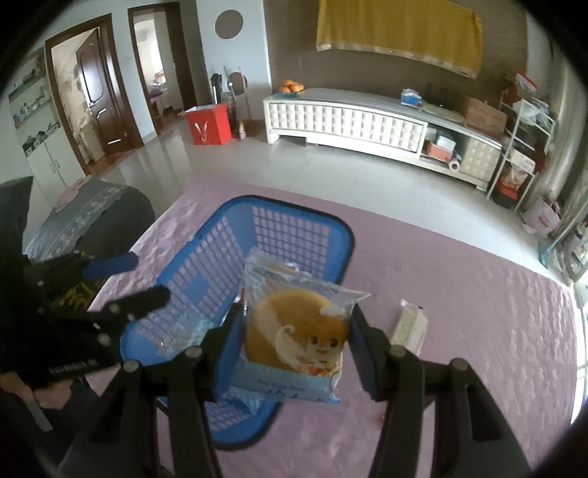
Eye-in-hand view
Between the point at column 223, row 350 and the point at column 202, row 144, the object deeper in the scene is the point at column 202, row 144.
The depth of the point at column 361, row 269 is 0.364m.
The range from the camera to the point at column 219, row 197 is 0.513m.
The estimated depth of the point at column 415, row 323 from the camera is 0.281m.
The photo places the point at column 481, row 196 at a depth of 1.167m.
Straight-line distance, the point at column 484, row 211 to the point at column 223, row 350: 1.662m.
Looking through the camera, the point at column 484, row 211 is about 1.081m away.
